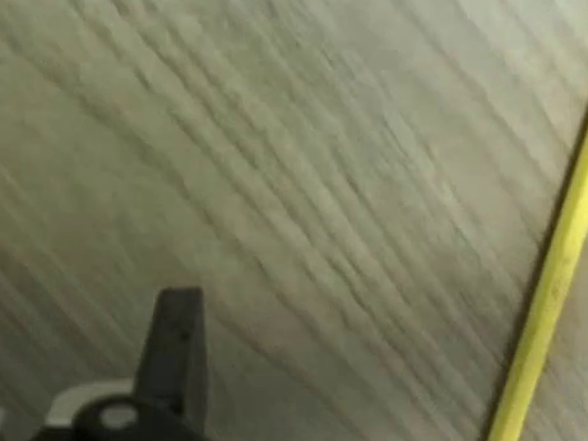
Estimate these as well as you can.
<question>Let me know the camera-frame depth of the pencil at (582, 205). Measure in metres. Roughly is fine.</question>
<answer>0.21 m</answer>
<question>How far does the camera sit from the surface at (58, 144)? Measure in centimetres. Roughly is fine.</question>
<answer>21 cm</answer>
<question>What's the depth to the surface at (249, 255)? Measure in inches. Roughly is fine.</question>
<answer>9 in</answer>
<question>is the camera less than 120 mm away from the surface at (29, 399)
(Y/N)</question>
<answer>N</answer>
